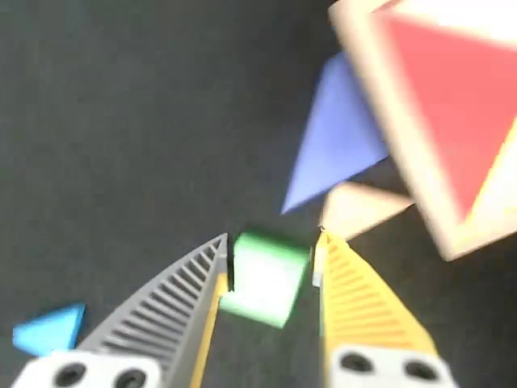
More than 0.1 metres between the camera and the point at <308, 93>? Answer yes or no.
yes

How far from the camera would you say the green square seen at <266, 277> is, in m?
0.17 metres

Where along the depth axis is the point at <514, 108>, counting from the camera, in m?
0.14 metres

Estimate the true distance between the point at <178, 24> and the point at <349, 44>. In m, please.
0.07 metres

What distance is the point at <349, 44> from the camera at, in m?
0.15 metres

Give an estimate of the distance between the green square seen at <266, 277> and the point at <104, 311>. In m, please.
0.10 metres

